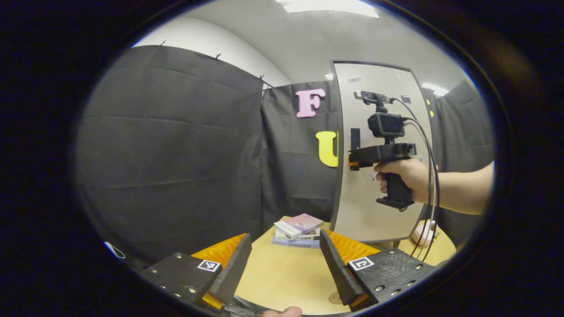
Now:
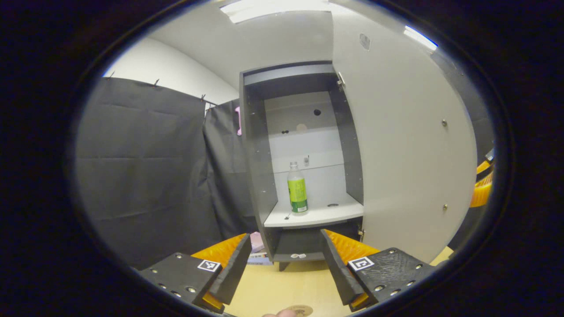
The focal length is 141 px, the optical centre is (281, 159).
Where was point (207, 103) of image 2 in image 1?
[264, 83]
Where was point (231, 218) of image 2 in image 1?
[276, 198]
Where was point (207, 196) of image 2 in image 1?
[256, 172]
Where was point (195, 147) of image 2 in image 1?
[252, 123]
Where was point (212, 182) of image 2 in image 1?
[264, 159]
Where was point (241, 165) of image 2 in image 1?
[298, 146]
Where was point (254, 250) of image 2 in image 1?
[304, 231]
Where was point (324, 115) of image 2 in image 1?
hidden
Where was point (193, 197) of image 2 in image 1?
[243, 172]
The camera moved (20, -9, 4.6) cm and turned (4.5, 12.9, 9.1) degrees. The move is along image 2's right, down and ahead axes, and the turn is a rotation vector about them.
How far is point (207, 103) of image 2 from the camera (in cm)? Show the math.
Match in image 1: (264, 83)
Lens distortion: too large to triangulate
Depth ≈ 136.1 cm
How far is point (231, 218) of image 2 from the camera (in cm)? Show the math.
Match in image 1: (276, 198)
Lens distortion: too large to triangulate
Depth ≈ 108.8 cm
